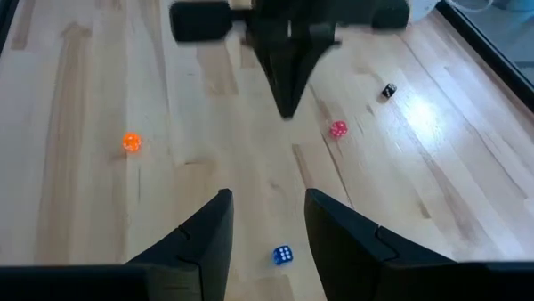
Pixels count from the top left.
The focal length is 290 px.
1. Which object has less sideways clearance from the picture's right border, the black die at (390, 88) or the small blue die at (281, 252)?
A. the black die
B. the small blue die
A. the black die
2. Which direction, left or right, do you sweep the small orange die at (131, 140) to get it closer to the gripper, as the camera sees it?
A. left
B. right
B. right
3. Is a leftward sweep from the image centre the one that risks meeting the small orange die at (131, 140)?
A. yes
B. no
A. yes
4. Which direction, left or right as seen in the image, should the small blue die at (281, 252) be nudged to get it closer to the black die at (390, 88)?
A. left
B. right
B. right
